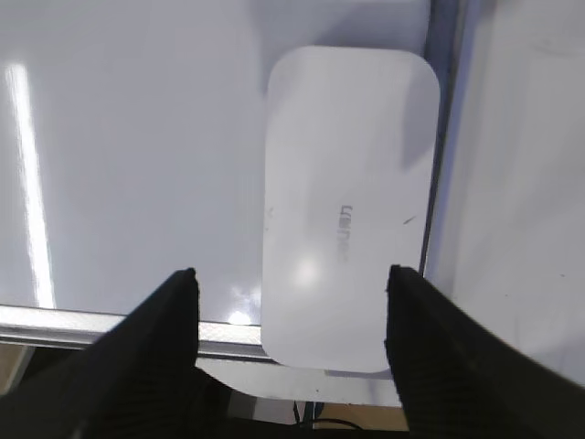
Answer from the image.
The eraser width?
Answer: 0.060 metres.
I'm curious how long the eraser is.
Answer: 0.132 metres.
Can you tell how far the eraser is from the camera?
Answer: 0.168 metres.
